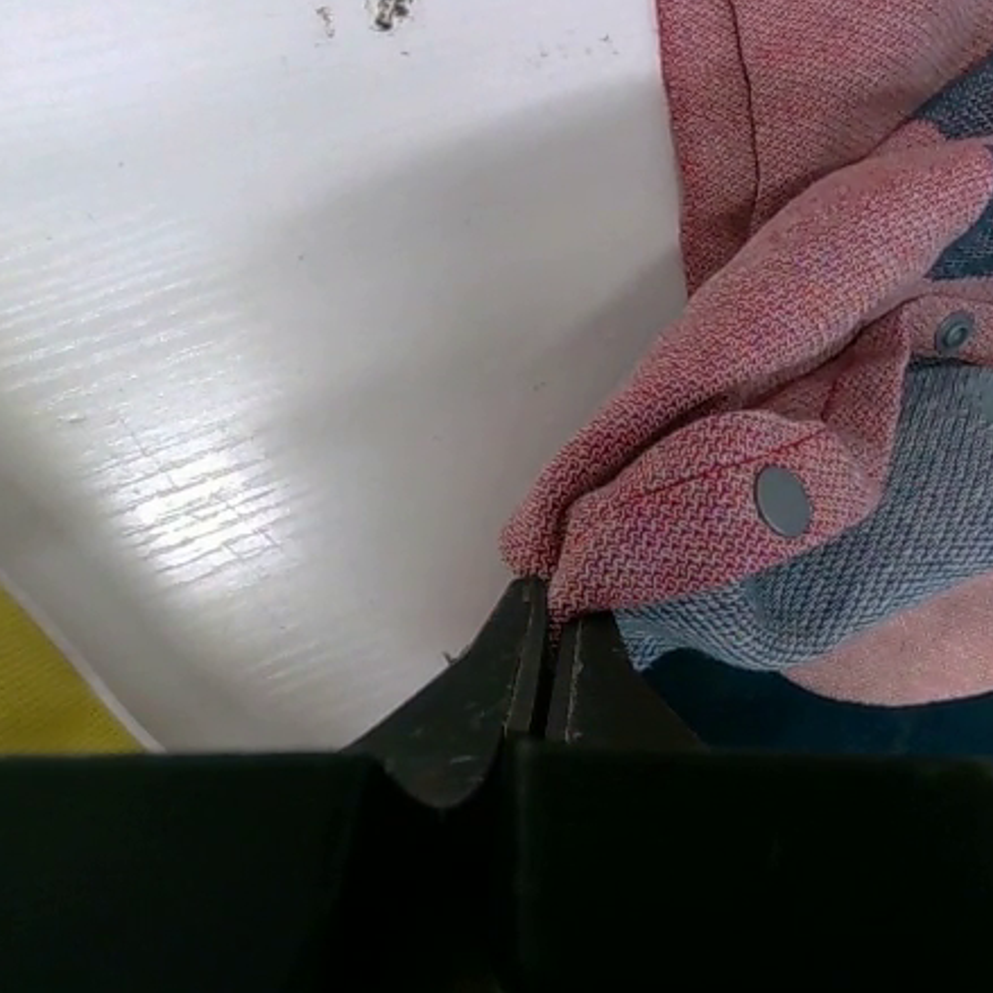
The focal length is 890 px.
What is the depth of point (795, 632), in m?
0.16
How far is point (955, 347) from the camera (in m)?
0.22
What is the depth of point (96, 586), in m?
0.21
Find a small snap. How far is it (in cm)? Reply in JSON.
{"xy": [781, 498], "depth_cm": 13.9}
